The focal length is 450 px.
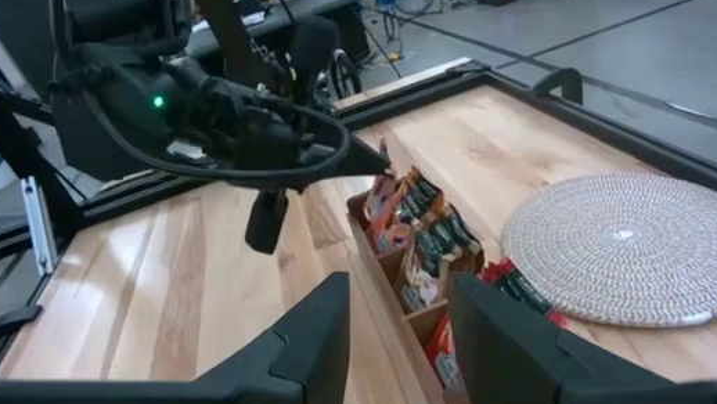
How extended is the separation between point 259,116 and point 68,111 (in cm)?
10.9

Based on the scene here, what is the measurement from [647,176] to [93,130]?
47.1 centimetres

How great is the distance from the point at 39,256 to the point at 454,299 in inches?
28.23

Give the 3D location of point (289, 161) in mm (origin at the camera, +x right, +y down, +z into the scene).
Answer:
(-48, -29, 317)

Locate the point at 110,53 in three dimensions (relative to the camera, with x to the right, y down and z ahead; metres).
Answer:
(-0.153, -0.092, 0.275)

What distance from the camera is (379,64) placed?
3.74 meters

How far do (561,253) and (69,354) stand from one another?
0.49m

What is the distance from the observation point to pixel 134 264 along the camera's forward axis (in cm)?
57.4

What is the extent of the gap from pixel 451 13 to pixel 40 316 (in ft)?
17.11

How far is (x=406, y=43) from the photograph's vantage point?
14.481 feet

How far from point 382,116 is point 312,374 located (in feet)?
2.35

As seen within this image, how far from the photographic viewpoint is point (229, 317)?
44.1cm

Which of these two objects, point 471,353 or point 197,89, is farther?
point 197,89

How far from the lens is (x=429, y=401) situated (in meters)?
0.29

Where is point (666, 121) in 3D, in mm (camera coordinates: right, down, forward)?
(1501, -394, 2179)

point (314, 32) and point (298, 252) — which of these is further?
point (298, 252)

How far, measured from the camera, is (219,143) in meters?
0.31

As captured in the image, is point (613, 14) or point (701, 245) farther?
point (613, 14)

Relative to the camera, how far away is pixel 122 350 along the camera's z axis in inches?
17.31

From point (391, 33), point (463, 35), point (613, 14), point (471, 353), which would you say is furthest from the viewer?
point (391, 33)

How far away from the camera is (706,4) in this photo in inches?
130.18

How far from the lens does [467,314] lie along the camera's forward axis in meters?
0.09

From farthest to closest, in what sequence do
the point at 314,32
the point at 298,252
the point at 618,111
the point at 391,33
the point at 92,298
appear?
the point at 391,33 > the point at 618,111 > the point at 92,298 > the point at 298,252 > the point at 314,32
